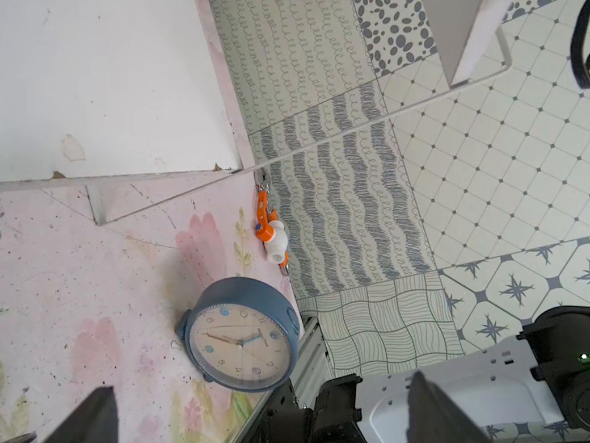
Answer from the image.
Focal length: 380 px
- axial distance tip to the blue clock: 24 cm.
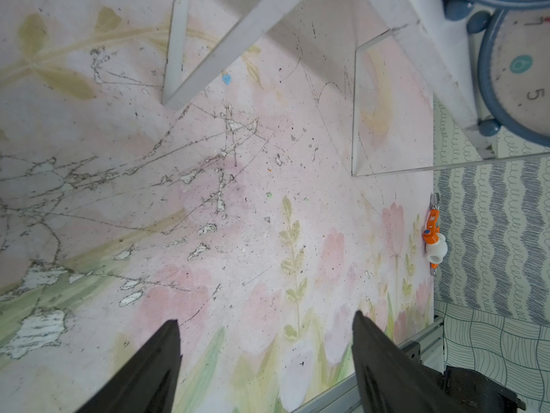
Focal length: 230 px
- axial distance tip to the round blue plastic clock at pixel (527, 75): 11 cm.
